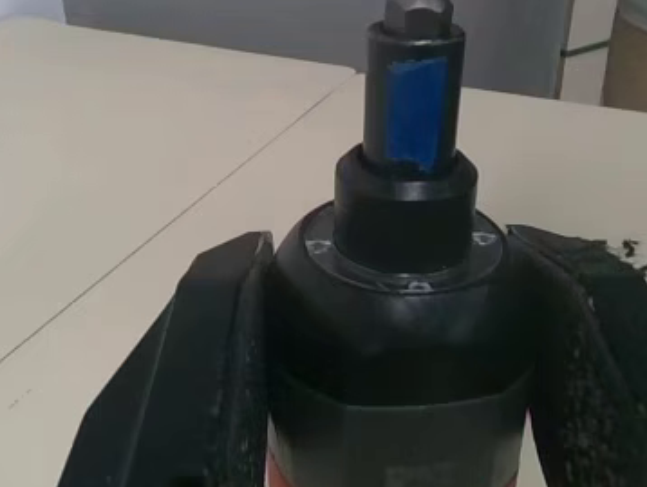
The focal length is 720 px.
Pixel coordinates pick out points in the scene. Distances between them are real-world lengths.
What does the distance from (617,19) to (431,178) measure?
0.912m

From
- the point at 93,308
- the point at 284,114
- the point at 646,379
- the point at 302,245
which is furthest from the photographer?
the point at 284,114

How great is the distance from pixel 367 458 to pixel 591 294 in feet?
0.100

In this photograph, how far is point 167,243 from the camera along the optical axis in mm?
353

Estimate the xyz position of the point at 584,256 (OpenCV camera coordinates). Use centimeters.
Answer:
(3.0, 0.1, 8.1)

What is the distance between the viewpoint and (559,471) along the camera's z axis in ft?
0.261

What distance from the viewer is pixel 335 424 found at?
8.2 centimetres

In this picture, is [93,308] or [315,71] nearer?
[93,308]

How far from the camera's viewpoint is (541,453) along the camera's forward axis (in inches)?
3.41

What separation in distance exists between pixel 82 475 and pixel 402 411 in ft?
0.108

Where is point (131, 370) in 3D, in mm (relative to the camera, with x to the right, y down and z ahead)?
(-18, 12, 70)

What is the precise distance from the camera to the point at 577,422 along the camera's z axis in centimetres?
7.4

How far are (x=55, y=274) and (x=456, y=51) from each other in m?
0.293

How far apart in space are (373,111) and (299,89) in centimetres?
46.7

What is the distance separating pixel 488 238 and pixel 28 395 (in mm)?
229

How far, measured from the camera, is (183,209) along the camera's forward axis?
0.381 metres

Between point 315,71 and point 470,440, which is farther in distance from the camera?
point 315,71

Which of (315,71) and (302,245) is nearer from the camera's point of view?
(302,245)

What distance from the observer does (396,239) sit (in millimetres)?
79

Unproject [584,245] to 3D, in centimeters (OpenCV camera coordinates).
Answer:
(3.1, 0.0, 8.5)

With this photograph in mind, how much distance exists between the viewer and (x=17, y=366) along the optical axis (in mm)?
280

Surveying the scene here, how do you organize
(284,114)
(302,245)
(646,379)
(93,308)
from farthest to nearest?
(284,114), (93,308), (302,245), (646,379)

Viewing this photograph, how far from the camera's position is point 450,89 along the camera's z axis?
75 millimetres
